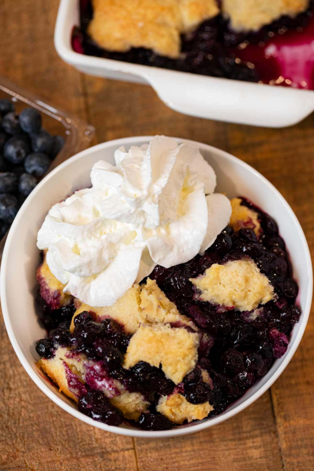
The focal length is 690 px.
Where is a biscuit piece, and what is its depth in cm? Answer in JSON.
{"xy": [139, 308], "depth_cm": 33.2}
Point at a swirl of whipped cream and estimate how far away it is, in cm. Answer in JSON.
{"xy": [133, 220], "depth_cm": 33.1}
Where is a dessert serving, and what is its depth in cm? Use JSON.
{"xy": [160, 291], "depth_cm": 33.6}
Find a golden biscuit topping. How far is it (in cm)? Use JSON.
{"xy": [235, 285], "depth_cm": 33.1}
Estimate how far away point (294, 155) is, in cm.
42.2
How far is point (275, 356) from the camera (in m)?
0.345
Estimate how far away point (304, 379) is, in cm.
39.0
